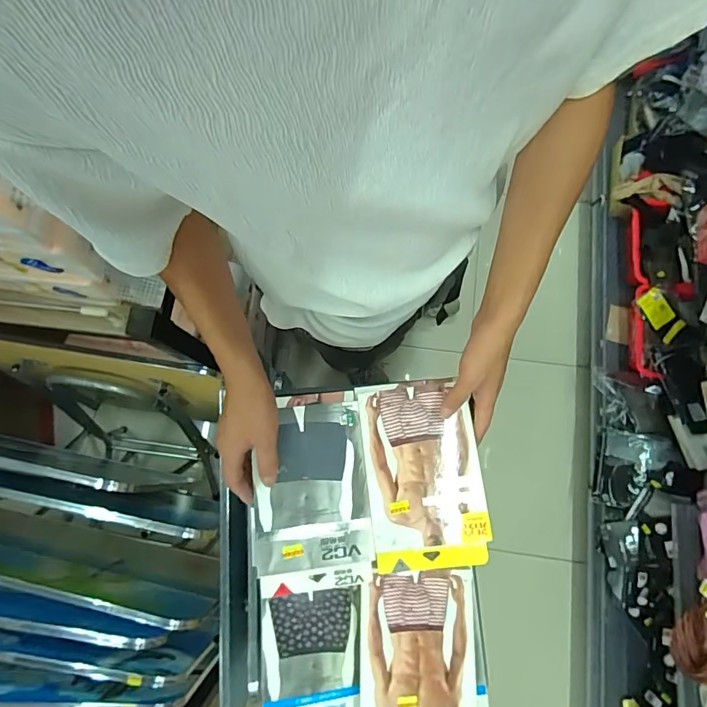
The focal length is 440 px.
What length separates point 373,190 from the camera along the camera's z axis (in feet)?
1.016

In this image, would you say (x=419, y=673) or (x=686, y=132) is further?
(x=686, y=132)

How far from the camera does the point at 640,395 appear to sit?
4.226ft

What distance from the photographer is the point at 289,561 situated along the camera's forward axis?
19.02 inches

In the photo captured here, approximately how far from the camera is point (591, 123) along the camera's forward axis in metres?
0.399

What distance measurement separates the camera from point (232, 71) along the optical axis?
0.208 metres

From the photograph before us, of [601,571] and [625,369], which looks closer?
[601,571]

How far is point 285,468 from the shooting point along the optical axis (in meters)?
0.506

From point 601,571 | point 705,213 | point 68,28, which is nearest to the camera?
point 68,28

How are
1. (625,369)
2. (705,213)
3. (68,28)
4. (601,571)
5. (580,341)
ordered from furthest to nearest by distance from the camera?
(580,341), (625,369), (601,571), (705,213), (68,28)

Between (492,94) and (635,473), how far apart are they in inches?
50.61

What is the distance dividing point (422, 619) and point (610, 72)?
584 millimetres

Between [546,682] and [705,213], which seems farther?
[546,682]

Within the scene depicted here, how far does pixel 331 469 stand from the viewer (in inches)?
20.31

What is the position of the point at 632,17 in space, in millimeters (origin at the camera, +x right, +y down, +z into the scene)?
(204, -246, 323)

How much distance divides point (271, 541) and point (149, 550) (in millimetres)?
1233

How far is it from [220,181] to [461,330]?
118.7cm

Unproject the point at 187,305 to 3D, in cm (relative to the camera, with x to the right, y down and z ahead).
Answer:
(-16.6, -4.8, 44.2)

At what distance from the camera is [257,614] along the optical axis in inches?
28.93

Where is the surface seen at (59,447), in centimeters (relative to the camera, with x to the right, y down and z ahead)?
(-96.9, 30.9, 145.2)

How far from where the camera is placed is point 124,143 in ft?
0.751

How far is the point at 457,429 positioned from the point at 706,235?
964mm

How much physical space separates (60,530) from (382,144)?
1.652 m
